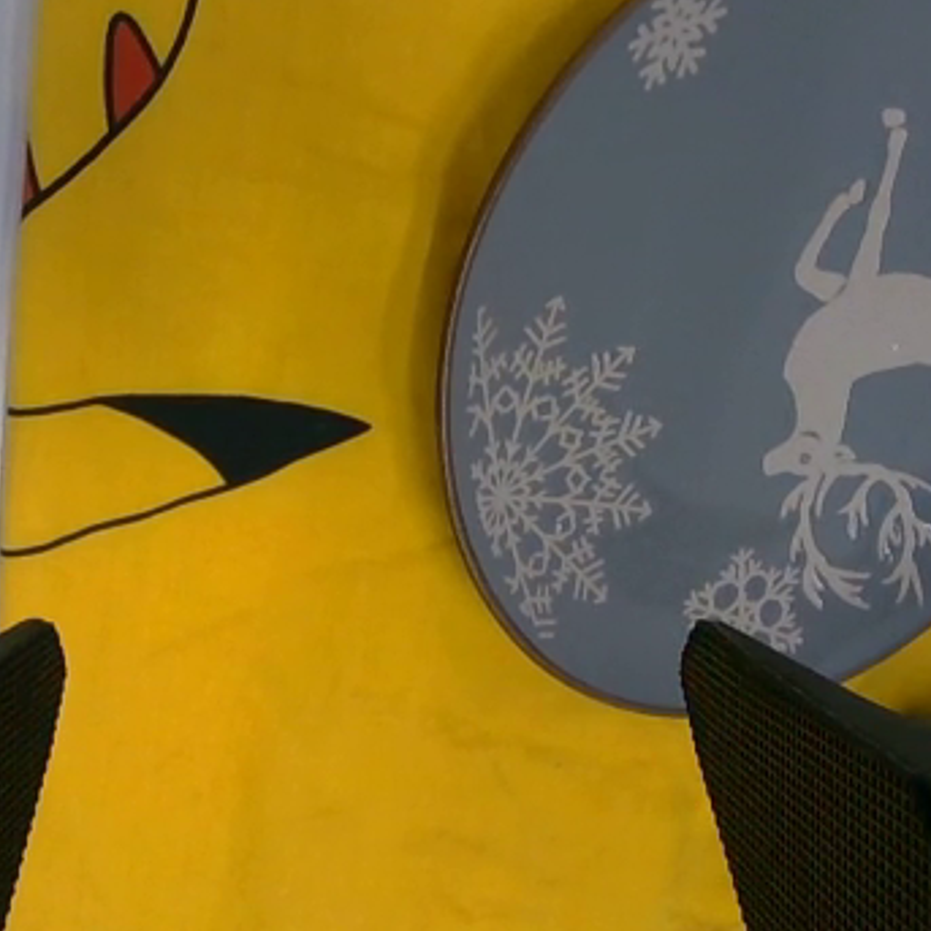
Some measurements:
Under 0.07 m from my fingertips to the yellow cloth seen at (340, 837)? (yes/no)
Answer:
no
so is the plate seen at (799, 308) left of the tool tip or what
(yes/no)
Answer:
no
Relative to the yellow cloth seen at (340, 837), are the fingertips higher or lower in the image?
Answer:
higher
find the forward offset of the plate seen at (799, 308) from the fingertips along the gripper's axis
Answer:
13.7 cm
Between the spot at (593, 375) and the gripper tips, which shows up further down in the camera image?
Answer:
the gripper tips
